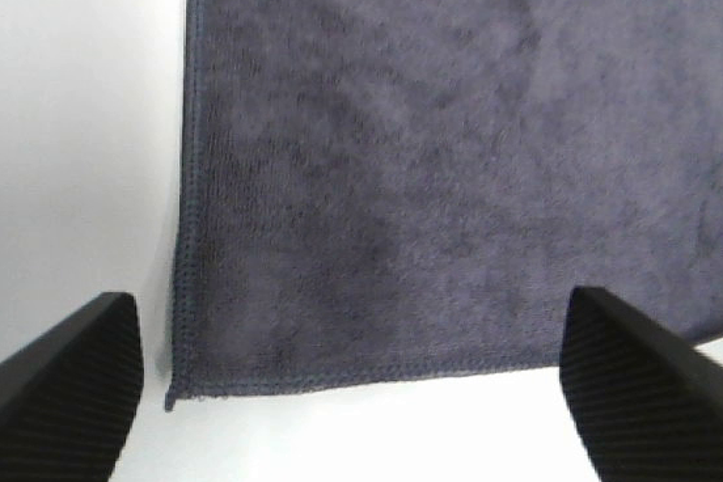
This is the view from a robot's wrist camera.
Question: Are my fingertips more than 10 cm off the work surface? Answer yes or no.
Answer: No.

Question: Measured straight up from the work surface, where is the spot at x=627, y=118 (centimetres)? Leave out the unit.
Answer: 0.0

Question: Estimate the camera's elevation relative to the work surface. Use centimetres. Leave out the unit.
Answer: 17.9

